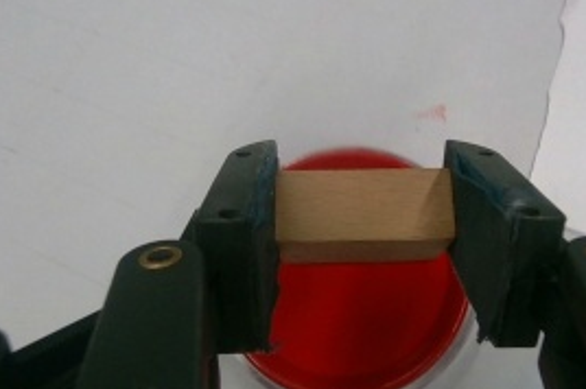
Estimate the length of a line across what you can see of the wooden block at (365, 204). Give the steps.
Actual span ≈ 1.8 cm
Endpoints: (365, 171), (365, 261)
Span in pixels = 261 - 171 = 90 px
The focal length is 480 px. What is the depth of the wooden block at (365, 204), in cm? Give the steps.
Depth = focal length * actual span / span in pixels = 480 * 1.8 / 90 = 9.6 cm
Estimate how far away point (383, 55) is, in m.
0.179
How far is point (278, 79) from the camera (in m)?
0.182
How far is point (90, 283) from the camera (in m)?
0.165
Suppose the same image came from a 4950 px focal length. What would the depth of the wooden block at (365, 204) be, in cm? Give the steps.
Depth = focal length * actual span / span in pixels = 4950 * 1.8 / 90 = 99.0 cm
